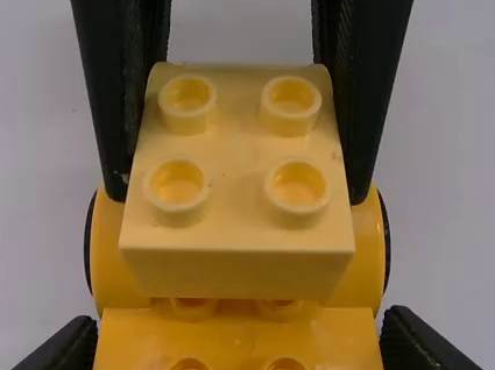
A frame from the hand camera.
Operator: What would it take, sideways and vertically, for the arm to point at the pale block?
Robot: 0.0 centimeters right and 4.3 centimeters up in the gripper's frame.
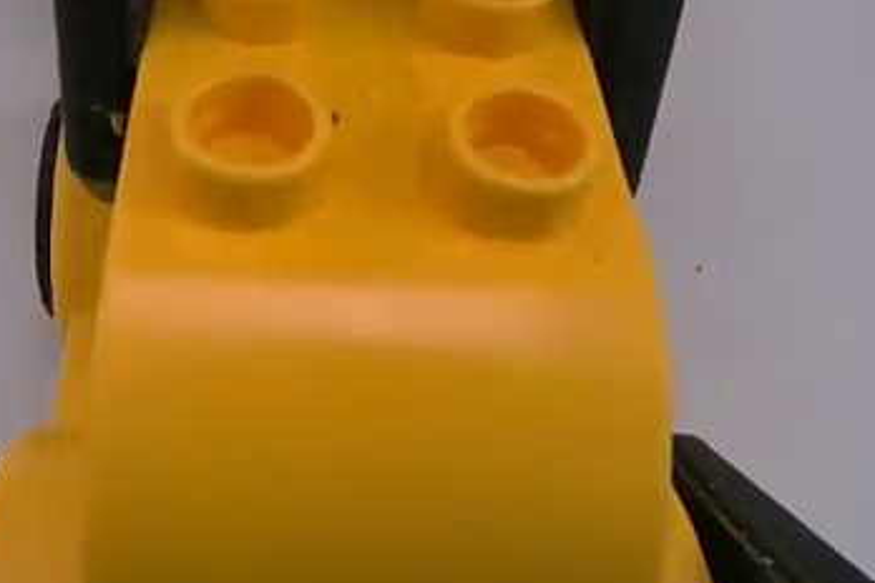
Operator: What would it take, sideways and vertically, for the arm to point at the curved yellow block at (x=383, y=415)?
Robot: 0.3 centimeters right and 3.5 centimeters up in the gripper's frame.
